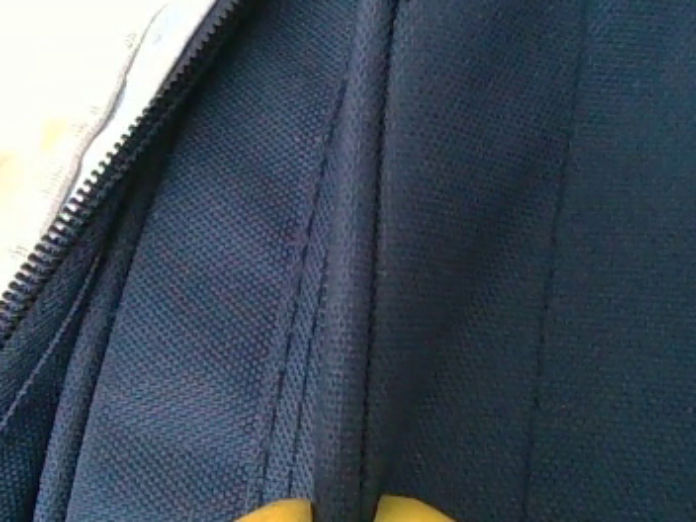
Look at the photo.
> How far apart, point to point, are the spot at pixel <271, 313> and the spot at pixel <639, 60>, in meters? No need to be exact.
around 0.07 metres
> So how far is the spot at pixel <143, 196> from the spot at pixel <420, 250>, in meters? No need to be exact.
around 0.04 metres
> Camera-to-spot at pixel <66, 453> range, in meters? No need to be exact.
around 0.11 metres
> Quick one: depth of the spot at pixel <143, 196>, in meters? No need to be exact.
around 0.11 metres
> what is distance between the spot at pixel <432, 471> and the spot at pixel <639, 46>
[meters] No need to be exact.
around 0.07 metres
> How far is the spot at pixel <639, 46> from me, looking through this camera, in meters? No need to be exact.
around 0.12 metres
